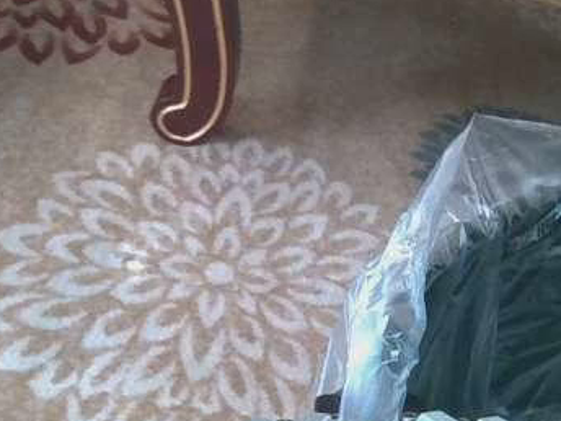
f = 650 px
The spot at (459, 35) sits 1.127 meters from the camera.
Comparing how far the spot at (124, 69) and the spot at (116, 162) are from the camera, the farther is the spot at (124, 69).
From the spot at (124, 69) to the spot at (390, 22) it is 0.469 meters.
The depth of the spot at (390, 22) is 1.114 meters.
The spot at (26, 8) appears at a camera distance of 0.956 meters.
